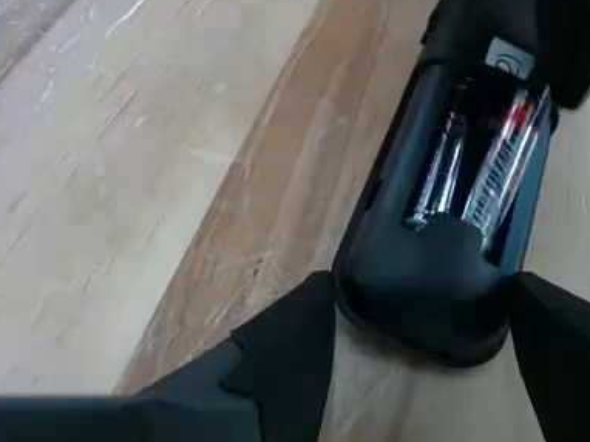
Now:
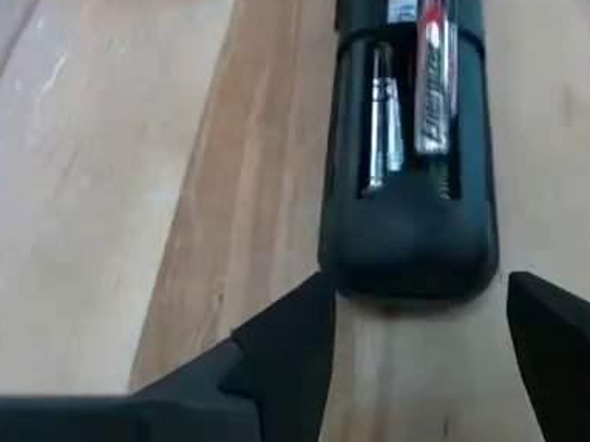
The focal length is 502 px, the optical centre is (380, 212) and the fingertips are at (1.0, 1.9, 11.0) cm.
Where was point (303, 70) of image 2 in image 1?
[379, 72]
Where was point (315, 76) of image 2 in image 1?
[391, 79]
